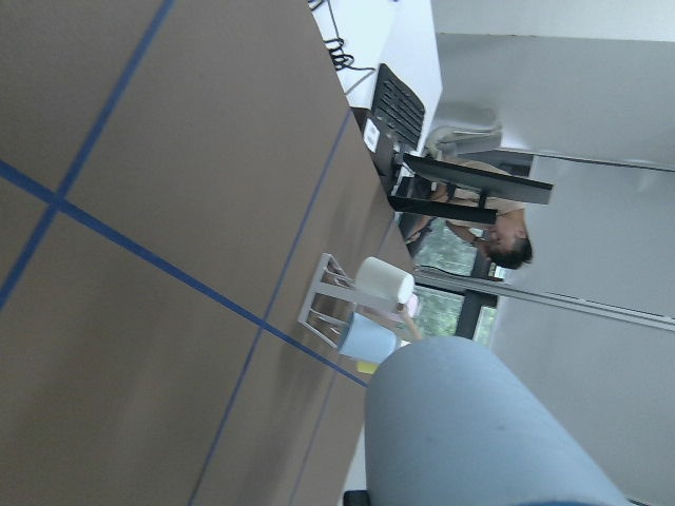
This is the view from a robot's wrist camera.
Looking at this photo, what's the depth of the spot at (12, 82)?
Options: 155mm | 71mm | 338mm | 734mm
Answer: 338mm
Is the spot at (620, 36) nearer than 950mm to the camera or not?
Options: Yes | No
Answer: No
Is the spot at (616, 27) located more distant from the camera compared to the spot at (265, 237)?
Options: No | Yes
Answer: Yes
Depth to the spot at (363, 127), please.
Options: 236mm | 2141mm | 493mm | 1027mm
Answer: 1027mm
Guess how far the spot at (316, 348) is from the lens.
Options: 976mm | 1871mm | 509mm | 3588mm
Answer: 976mm
Compute the depth of the spot at (297, 171) in camera coordinates.
Options: 1351mm | 743mm
Answer: 743mm
